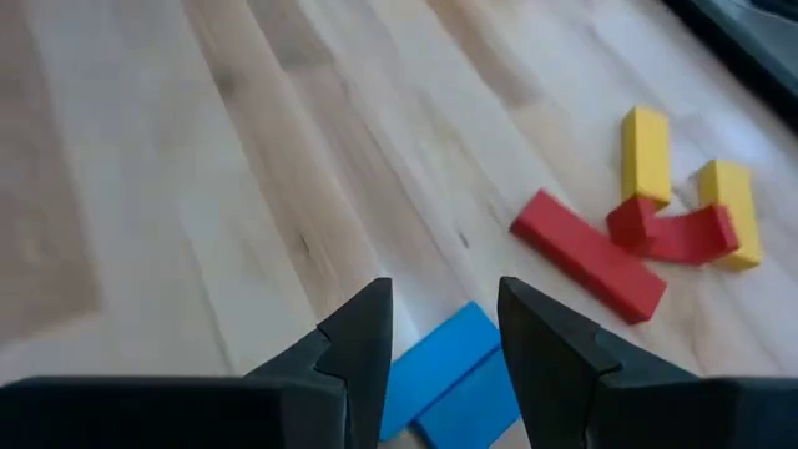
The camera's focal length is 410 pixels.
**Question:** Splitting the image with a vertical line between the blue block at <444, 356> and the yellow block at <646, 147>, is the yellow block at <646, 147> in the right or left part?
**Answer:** Right.

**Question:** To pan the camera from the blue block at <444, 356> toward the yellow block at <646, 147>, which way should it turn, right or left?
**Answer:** Right.

